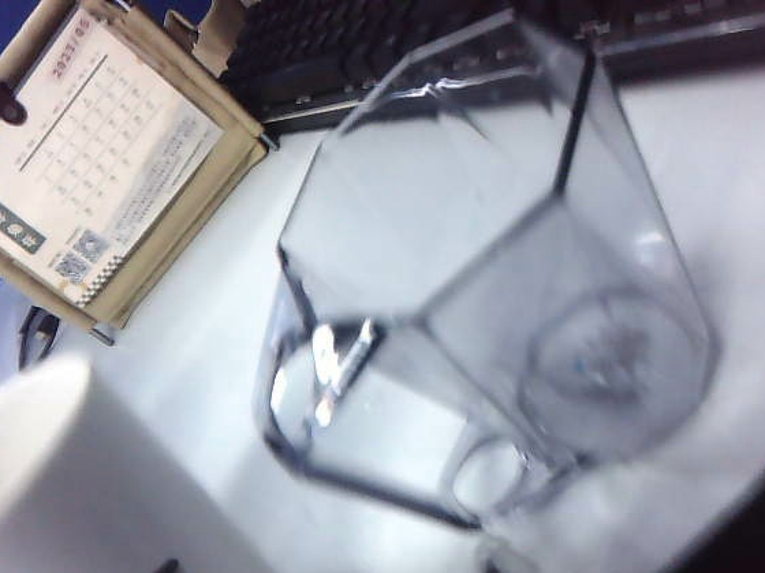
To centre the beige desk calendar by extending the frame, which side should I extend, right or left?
left
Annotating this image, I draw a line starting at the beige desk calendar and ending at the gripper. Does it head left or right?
right
